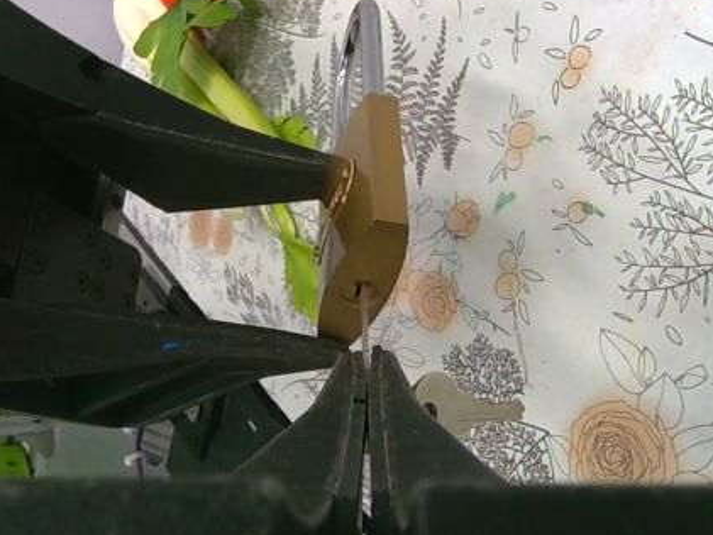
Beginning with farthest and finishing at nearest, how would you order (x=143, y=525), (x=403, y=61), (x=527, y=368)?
(x=403, y=61), (x=527, y=368), (x=143, y=525)

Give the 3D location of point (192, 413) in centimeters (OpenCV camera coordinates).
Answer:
(-11.8, 10.6, 48.2)

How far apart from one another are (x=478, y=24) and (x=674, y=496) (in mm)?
284

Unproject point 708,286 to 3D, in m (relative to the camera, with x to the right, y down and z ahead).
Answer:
(0.111, 0.006, 0.205)

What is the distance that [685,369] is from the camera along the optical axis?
20.9 cm

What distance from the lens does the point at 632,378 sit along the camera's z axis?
0.730 ft

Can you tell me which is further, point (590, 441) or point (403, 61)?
point (403, 61)

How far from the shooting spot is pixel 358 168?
0.168 m

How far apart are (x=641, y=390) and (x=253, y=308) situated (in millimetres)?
265

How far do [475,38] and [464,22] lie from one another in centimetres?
1.1

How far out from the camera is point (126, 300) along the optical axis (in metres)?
0.221

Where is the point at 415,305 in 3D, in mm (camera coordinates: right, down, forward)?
(28, 18, 311)

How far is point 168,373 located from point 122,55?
2.025 feet

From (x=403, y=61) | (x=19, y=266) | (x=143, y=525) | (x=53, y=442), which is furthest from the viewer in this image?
(x=53, y=442)

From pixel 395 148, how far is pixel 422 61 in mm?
168

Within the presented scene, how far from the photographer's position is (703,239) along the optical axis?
0.679 feet

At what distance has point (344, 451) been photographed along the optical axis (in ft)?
0.293

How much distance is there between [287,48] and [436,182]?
0.167 metres

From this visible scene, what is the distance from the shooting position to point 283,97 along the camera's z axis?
1.365ft

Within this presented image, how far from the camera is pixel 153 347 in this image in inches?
6.55

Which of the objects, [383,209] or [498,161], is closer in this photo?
[383,209]

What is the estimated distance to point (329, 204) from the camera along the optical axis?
0.188 m

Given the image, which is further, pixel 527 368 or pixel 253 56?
pixel 253 56
